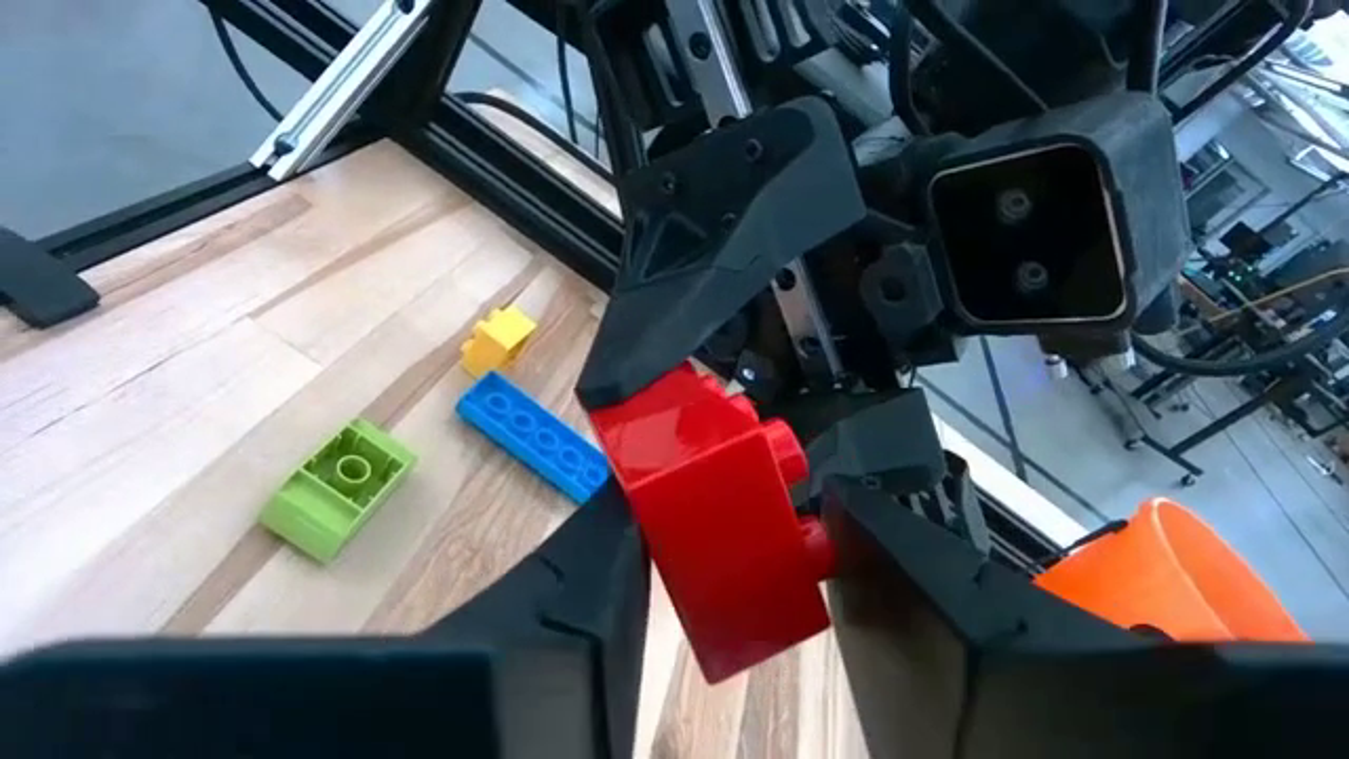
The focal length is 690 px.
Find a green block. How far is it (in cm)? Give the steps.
Position in the image: (338, 490)
Edge pixels: (289, 543), (386, 432)
Size in the image = sqrt((386 - 289)^2 + (543 - 432)^2) = 147 px
True size ≈ 5.8 cm
Distance from the camera = focal length * true size / size in the image = 690 * 5.8 / 147 = 27.2 cm
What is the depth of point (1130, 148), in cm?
14.9
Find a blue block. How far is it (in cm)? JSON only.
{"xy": [534, 439], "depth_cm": 36.2}
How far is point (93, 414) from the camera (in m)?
0.26
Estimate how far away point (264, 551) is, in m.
0.26
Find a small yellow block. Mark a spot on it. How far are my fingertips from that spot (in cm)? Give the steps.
Where the fingertips would meet: pixel (741, 499), depth ≈ 10.9 cm
Small yellow block: pixel (502, 334), depth ≈ 37.1 cm
Ahead = object depth - fingertip depth = 37.1 - 10.9 = 26.2 cm
Right of the fingertips ≈ -10.4 cm
Down from the fingertips ≈ -4.5 cm
Straight-line distance = sqrt(ahead^2 + right^2 + down^2) = sqrt(26.2^2 + (-10.4)^2 + (-4.5)^2) = 28.5 cm
